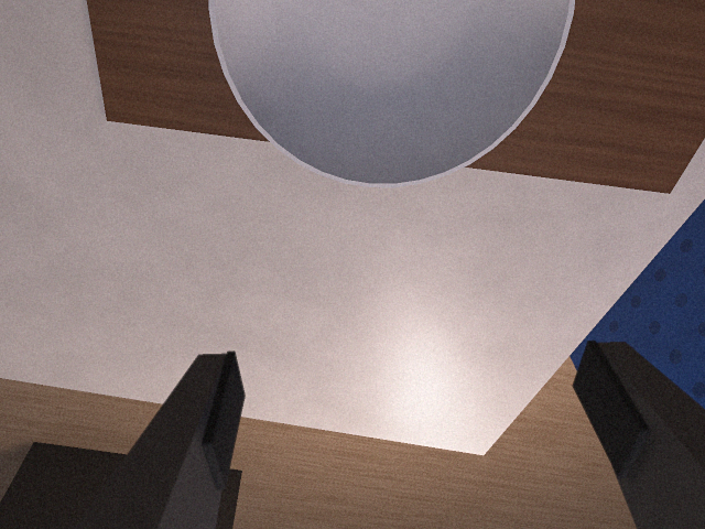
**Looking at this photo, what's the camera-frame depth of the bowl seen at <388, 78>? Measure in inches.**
Around 12.1 inches.

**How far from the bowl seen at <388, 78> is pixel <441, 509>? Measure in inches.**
Around 86.5 inches.

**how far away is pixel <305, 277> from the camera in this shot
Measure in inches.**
Around 16.3 inches.

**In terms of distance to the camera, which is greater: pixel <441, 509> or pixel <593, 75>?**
Pixel <441, 509>.

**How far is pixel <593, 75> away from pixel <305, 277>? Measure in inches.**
Around 10.2 inches.

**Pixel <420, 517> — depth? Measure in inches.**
Around 84.9 inches.

